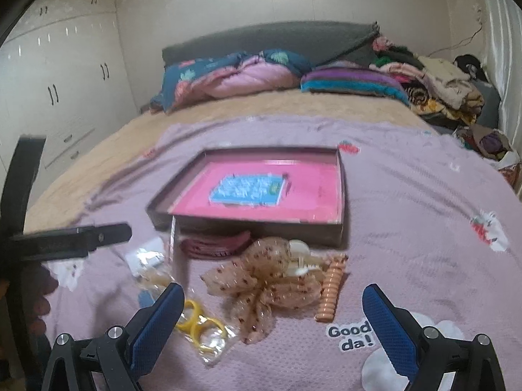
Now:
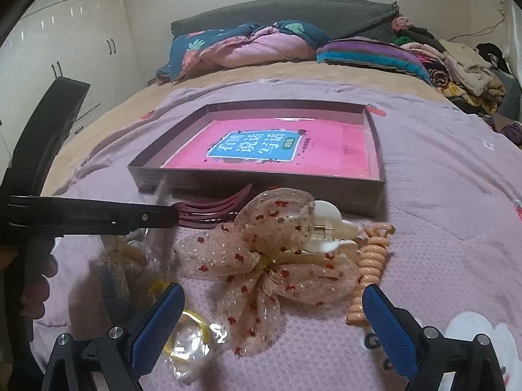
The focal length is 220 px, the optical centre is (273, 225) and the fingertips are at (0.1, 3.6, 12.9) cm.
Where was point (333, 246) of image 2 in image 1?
[304, 271]
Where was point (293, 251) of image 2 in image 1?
[278, 276]
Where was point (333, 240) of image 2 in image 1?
[304, 267]
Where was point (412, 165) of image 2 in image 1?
[375, 199]
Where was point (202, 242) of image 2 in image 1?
[220, 272]
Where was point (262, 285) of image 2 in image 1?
[259, 297]
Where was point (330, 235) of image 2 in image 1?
[302, 264]
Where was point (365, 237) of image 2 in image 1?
[329, 263]
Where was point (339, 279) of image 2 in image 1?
[308, 292]
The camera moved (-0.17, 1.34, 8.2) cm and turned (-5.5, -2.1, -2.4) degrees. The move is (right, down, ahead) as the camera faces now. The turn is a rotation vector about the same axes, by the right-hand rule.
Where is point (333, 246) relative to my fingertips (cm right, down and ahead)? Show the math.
Same point in image 1: (304, 271)
Lens distortion: small
Without the rotation = (304, 271) rotated by (5.5, 2.1, 2.4) degrees = (310, 251)
Disparity in x = 310 - 333 = -23 px
Pixels from centre = 310 - 273 = 37 px
Depth = (focal length · move right - pixels from centre · move ahead) / disparity = (220 · (-0.17) - 37 · 8.2) / (-23) = (-37.4 - 303.4) / (-23) = -340.8 / (-23) = 14.8 cm
Right of the camera = (x - centre x) · depth / focal length = (333 - 273) · 14.8 / 220 = 4.0 cm
Down from the camera = (y - centre y) · depth / focal length = (246 - 225) · 14.8 / 220 = 1.4 cm
From the fingertips = (right, down, depth) - fingertips = (4.0, 1.4, 14.8) - (0.1, 3.6, 12.9) = (3.9, -2.2, 1.9) cm
If I closed now, would that point be between the fingertips? no
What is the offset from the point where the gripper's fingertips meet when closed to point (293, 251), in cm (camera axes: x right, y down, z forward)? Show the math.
Same point in image 1: (278, 276)
Lens distortion: too large to triangulate
Depth ≈ 13.3 cm
Right of the camera = (x - centre x) · depth / focal length = (293 - 273) · 13.3 / 220 = 1.2 cm
Down from the camera = (y - centre y) · depth / focal length = (251 - 225) · 13.3 / 220 = 1.6 cm
From the fingertips = (right, down, depth) - fingertips = (1.2, 1.6, 13.3) - (0.1, 3.6, 12.9) = (1.1, -2.0, 0.4) cm
If I closed now, would that point be between the fingertips? no
